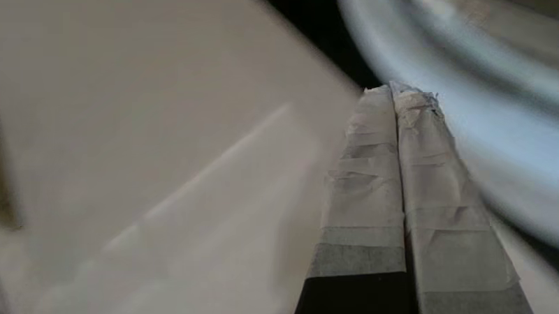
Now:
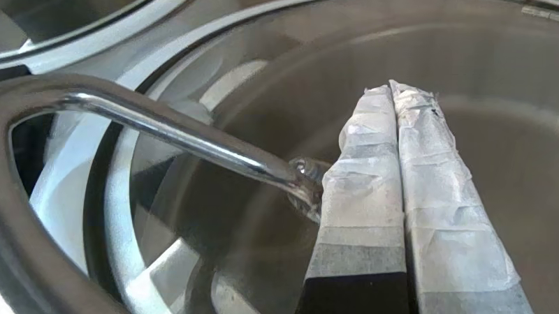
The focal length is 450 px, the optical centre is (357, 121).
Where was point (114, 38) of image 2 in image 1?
out of view
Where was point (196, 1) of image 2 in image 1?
out of view
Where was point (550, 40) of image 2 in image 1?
out of view
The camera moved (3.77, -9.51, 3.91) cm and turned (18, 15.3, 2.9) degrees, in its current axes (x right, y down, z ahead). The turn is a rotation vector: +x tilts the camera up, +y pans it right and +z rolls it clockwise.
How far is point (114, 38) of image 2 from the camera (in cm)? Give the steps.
In image 1: out of view, so can't triangulate
Depth by eye ~ 37.8 cm
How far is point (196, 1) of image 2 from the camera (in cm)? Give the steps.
In image 1: out of view, so can't triangulate
Depth by eye ~ 41.9 cm
